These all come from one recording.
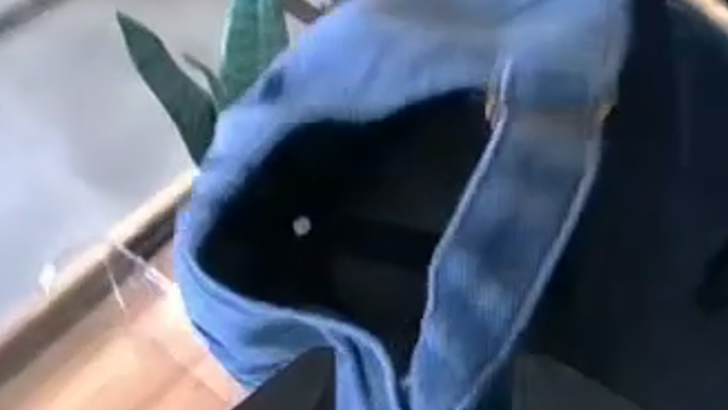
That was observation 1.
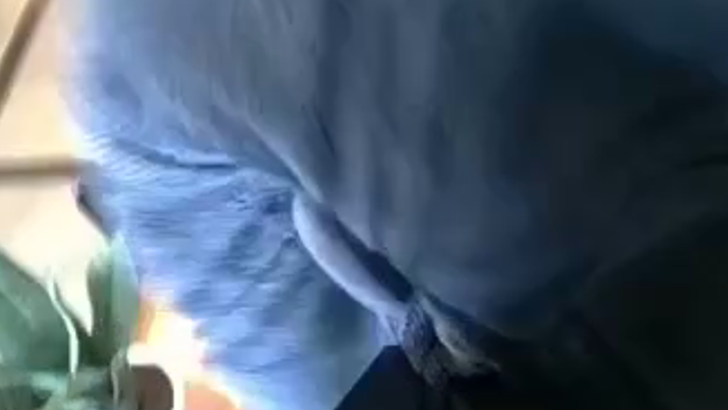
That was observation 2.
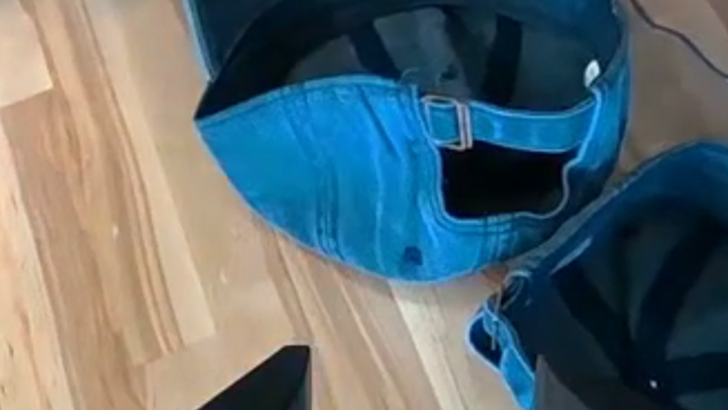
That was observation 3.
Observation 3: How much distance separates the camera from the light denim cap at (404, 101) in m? Estimated at 0.29 m.
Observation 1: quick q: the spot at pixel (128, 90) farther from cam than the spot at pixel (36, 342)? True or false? true
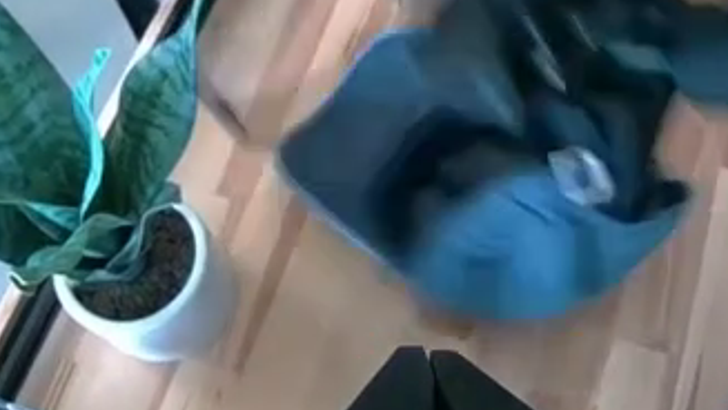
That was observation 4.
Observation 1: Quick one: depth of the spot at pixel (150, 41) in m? Its depth is about 0.45 m.
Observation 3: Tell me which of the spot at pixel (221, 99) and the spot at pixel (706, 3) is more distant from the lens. I'd go with the spot at pixel (706, 3).
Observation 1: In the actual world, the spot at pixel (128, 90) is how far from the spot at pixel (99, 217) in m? About 0.38 m.
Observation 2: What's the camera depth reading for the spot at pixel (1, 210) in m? That's 2.04 m.
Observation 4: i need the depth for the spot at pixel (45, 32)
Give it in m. Roughly 1.62 m from the viewpoint.
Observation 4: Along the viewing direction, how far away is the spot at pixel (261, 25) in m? Approximately 0.59 m.
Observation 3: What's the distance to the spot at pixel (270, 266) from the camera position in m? The spot at pixel (270, 266) sits about 0.36 m away.
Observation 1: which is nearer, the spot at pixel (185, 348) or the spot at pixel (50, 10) The spot at pixel (185, 348) is closer to the camera.
